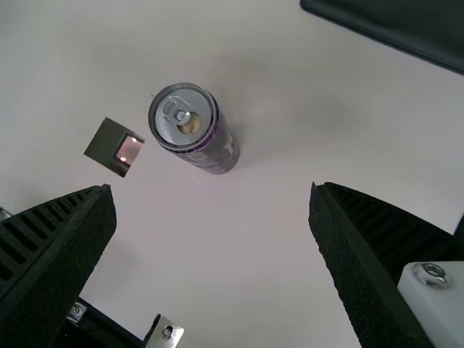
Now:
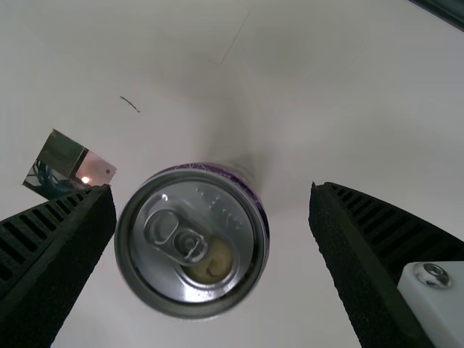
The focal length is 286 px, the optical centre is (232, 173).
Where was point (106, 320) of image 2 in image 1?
[135, 247]
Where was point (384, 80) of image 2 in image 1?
[323, 72]
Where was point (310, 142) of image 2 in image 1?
[275, 115]
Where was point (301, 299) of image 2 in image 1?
[275, 226]
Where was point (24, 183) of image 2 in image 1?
[84, 153]
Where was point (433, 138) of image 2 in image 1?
[360, 108]
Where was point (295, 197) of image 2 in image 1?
[266, 153]
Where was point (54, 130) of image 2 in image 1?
[106, 118]
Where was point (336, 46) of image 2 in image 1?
[289, 54]
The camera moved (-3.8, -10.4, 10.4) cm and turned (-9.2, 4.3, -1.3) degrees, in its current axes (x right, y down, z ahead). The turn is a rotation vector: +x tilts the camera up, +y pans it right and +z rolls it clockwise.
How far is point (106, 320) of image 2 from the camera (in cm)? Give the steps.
Same point in image 1: (135, 247)
Lens distortion: small
Corrected for the turn = (135, 247) rotated by (9.2, -4.3, 1.3) degrees = (112, 199)
Parallax in y = 199 - 320 = -121 px
Pixels from centre = 199 - 173 = 26 px
Depth = (focal length * move down - pixels from centre * move ahead) / parallax = (286 * (-10.4) - 26 * 10.4) / (-121) = (-2974.4 - 270.4) / (-121) = -3244.8 / (-121) = 26.8 cm
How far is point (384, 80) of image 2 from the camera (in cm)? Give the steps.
Same point in image 1: (323, 72)
Lens distortion: small
Corrected for the turn = (323, 72) rotated by (9.2, -4.3, 1.3) degrees = (308, 22)
Parallax in x = 308 - 384 = -76 px
Pixels from centre = 308 - 232 = 76 px
Depth = (focal length * move right - pixels from centre * move ahead) / parallax = (286 * (-3.8) - 76 * 10.4) / (-76) = (-1086.8 - 790.4) / (-76) = -1877.2 / (-76) = 24.7 cm
